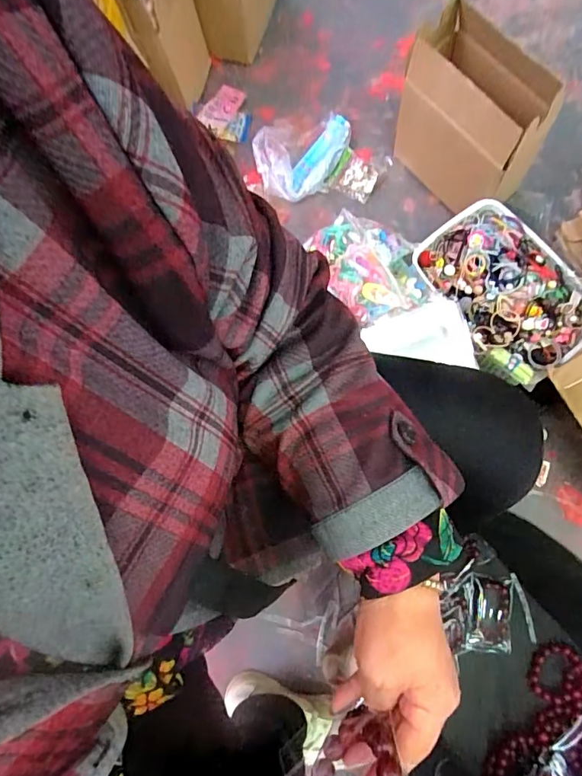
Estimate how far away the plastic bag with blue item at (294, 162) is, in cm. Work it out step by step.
Endpoints: (252, 145), (349, 145)
Actual size ≈ 18.2 cm
Apparent size = 349 - 252 = 97 px
Focal length ≈ 460 px
Depth = focal length · actual size / apparent size = 460 · 18.2 / 97 = 86.3 cm
